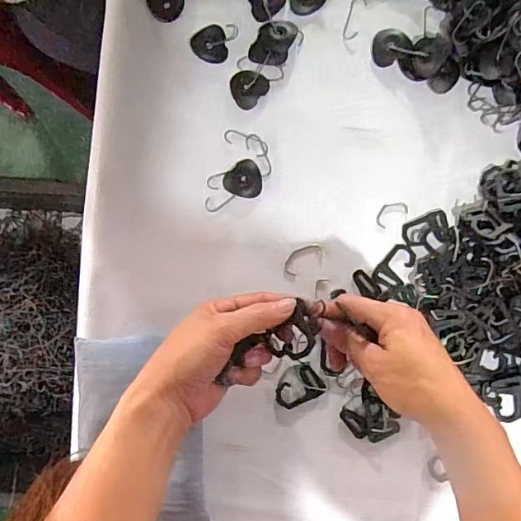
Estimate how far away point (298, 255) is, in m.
0.446
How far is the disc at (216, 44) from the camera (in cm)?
46.0
